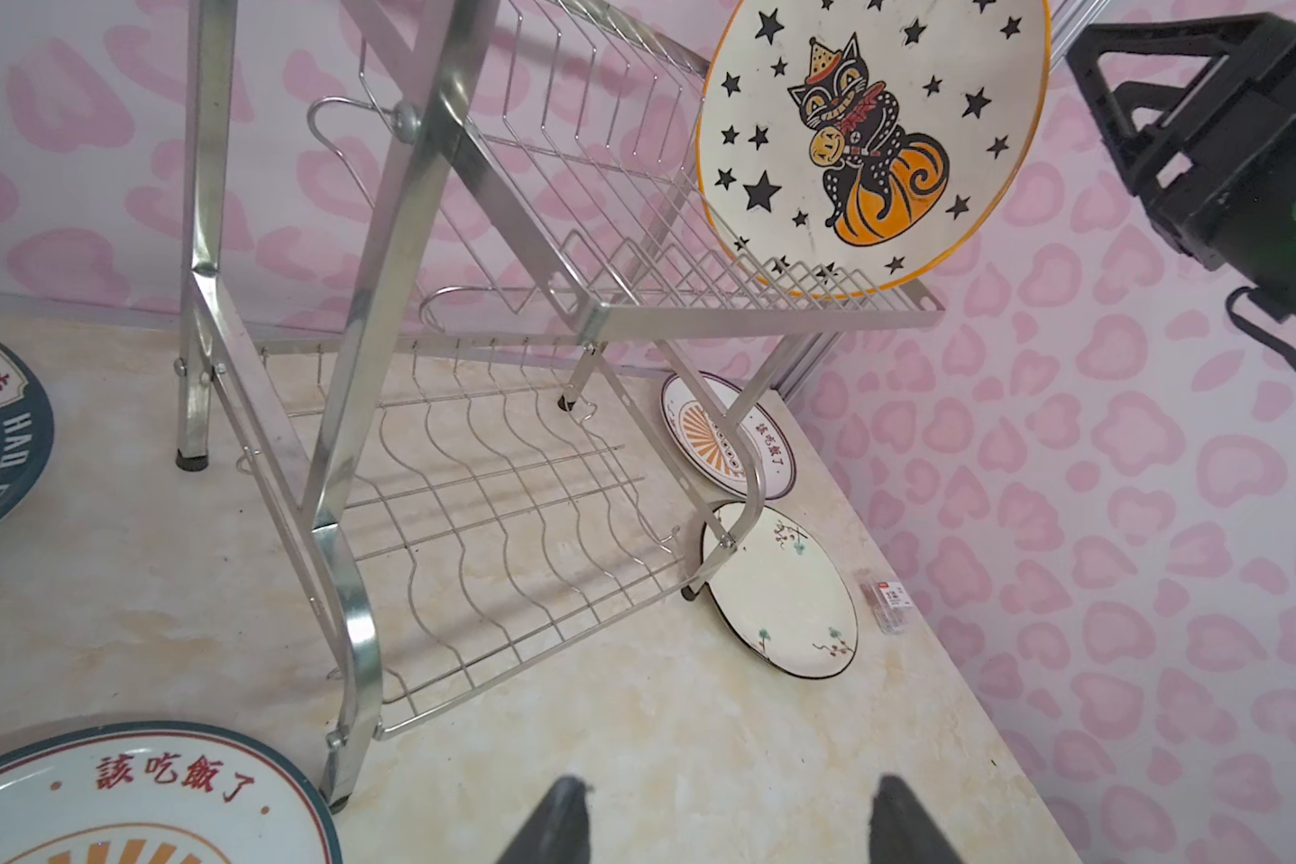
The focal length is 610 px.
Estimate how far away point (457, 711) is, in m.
0.40
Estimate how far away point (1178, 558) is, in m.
0.66
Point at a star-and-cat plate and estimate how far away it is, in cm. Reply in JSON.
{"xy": [877, 84], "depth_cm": 37.3}
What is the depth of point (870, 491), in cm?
90.8
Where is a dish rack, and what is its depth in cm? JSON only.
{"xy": [432, 448], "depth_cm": 51.1}
